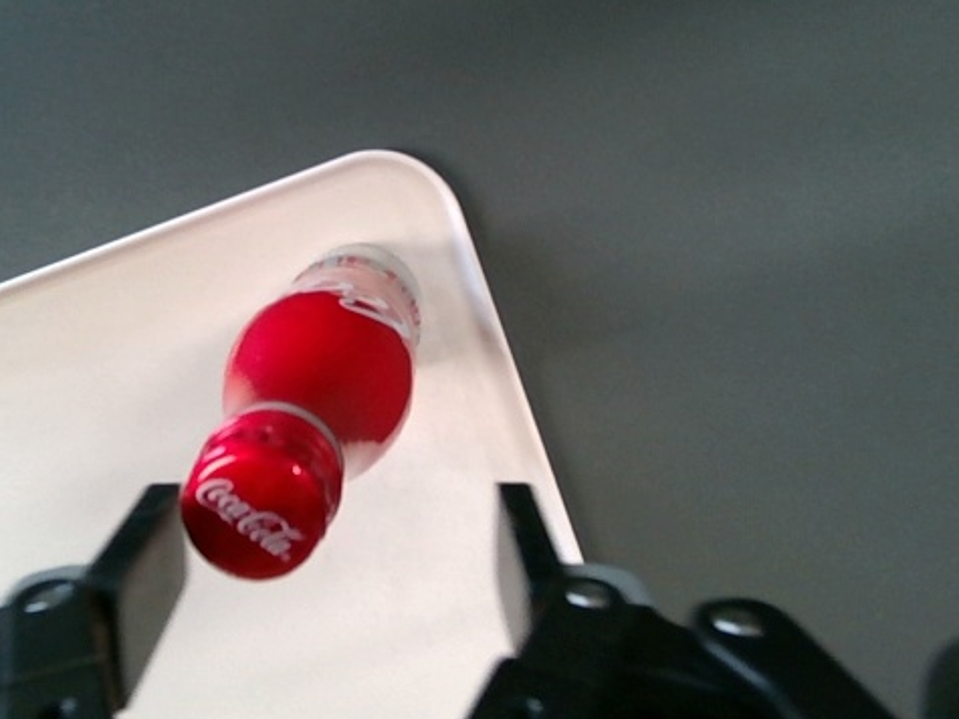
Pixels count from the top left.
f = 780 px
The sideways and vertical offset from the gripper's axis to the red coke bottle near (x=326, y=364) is 3 millimetres to the left and 23 millimetres up.
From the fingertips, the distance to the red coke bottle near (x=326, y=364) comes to 37 millimetres.
